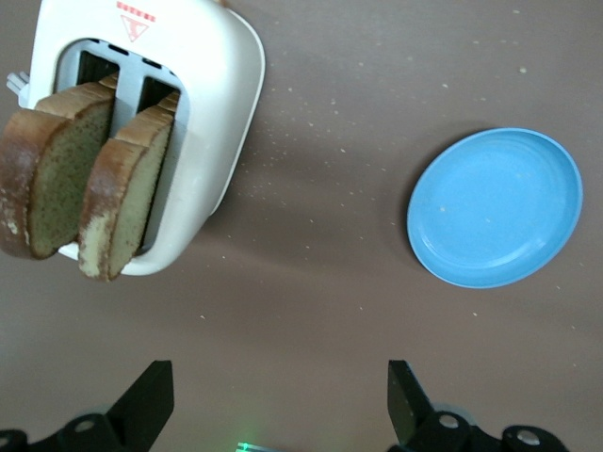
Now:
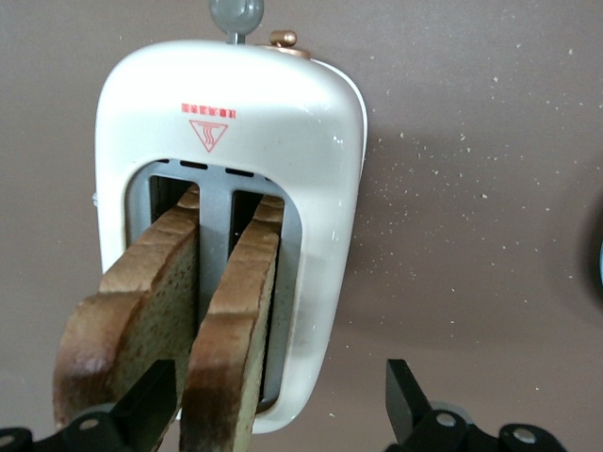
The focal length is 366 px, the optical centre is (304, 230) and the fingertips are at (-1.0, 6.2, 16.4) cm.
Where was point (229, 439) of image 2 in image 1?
[116, 209]
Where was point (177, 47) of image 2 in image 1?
out of view
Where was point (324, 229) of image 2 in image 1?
[206, 117]
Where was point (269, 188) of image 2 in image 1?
[172, 80]
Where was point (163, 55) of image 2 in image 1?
out of view
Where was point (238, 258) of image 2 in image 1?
[141, 118]
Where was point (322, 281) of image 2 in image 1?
[199, 155]
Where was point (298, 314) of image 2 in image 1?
[178, 176]
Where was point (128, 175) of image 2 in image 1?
[64, 44]
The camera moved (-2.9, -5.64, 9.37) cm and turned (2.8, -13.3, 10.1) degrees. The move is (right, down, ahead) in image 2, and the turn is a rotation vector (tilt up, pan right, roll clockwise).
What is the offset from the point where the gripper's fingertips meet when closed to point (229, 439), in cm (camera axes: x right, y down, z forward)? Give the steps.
In image 1: (116, 209)
Lens distortion: small
With the camera's turn undone = (116, 209) rotated by (-2.8, 13.3, -10.1) degrees = (214, 251)
Parallax in y = 251 - 439 = -188 px
Pixels from centre = 251 - 230 = 21 px
Depth = (focal length * move down - pixels from centre * move ahead) / parallax = (366 * (-5.64) - 21 * 9.37) / (-188) = (-2064.24 - 196.77) / (-188) = -2261.01 / (-188) = 12.0 cm
Right of the camera = (x - centre x) * depth / focal length = (229 - 304) * 12.0 / 366 = -2.5 cm
Down from the camera = (y - centre y) * depth / focal length = (439 - 230) * 12.0 / 366 = 6.9 cm
From the fingertips = (right, down, depth) - fingertips = (-2.5, 6.9, 12.0) - (-1.0, 6.2, 16.4) = (-1.5, 0.7, -4.4) cm
Would the fingertips close on that exact spot? maybe
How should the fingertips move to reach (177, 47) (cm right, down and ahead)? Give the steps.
In image 1: out of view, so can't triangulate
Depth ≈ 15.3 cm
Right of the camera = (x - centre x) * depth / focal length = (177 - 304) * 15.3 / 366 = -5.3 cm
Down from the camera = (y - centre y) * depth / focal length = (47 - 230) * 15.3 / 366 = -7.7 cm
From the fingertips = (right, down, depth) - fingertips = (-5.3, -7.7, 15.3) - (-1.0, 6.2, 16.4) = (-4.3, -13.9, -1.1) cm
Would the fingertips close on that exact spot? no
